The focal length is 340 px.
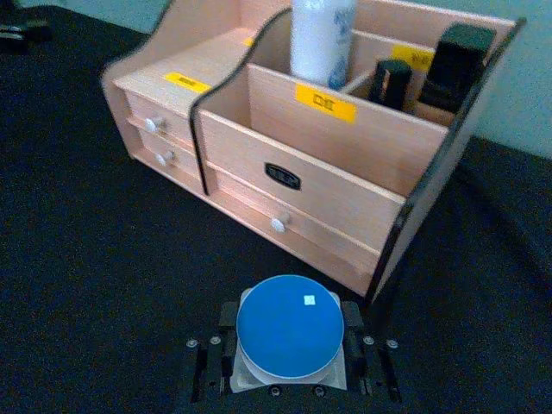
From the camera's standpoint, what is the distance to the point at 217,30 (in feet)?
1.21

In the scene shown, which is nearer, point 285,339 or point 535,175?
point 285,339

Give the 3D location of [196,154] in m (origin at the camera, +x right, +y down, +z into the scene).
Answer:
(-0.063, -0.042, 0.274)

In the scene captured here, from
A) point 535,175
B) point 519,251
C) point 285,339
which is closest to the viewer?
point 285,339

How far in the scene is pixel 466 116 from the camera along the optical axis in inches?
7.64

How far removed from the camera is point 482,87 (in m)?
0.19

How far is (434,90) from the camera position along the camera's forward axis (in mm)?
212

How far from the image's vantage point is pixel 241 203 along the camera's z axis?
29.9 cm

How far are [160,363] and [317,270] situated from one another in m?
0.12

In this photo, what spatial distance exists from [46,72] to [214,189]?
398 millimetres

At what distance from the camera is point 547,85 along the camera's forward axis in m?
0.33

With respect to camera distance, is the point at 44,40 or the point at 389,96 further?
the point at 44,40

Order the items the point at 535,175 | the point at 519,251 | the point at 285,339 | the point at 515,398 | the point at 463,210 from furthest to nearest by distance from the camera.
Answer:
the point at 535,175, the point at 463,210, the point at 519,251, the point at 515,398, the point at 285,339

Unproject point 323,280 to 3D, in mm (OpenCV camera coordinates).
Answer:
(37, 55, 253)

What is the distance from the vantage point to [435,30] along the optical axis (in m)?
0.27

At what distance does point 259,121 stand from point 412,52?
13.1 cm

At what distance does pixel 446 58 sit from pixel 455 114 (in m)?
0.04

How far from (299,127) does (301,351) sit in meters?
0.18

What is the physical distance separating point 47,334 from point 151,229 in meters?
0.10

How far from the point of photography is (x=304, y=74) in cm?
25.5

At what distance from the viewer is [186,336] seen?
8.83 inches

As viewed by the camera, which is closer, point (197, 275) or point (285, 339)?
point (285, 339)

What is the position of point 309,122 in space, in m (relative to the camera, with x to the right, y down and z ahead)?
(0.027, -0.065, 0.264)
